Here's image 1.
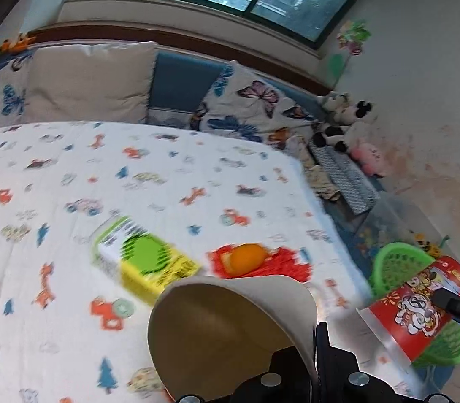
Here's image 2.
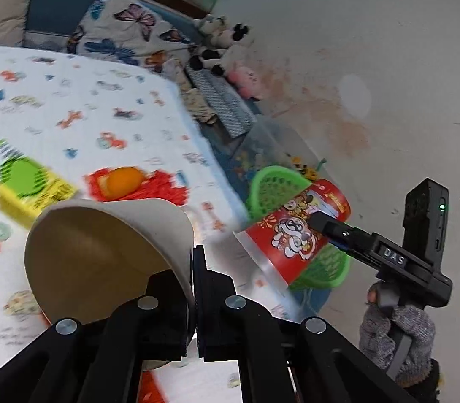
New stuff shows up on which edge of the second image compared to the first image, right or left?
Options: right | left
right
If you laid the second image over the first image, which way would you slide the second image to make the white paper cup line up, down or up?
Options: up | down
down
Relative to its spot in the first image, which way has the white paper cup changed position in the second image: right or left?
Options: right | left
left
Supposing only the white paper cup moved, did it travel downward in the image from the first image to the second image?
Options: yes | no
no
